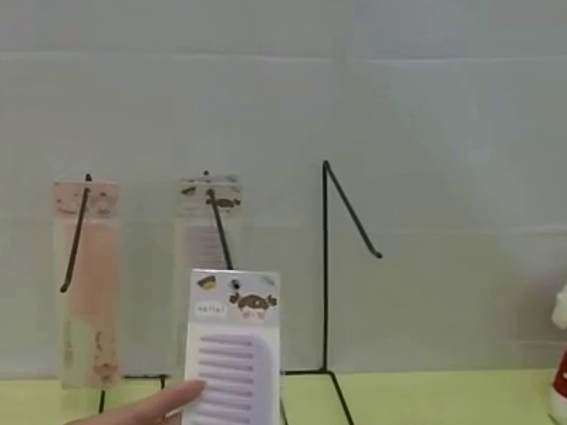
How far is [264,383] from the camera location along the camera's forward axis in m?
0.43

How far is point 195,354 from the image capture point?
17.32 inches

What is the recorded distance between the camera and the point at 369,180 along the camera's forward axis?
670 millimetres

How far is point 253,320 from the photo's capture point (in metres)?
0.45

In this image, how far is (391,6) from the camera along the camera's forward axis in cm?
60.9

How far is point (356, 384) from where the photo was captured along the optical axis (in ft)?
2.55

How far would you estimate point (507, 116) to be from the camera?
67.8 centimetres
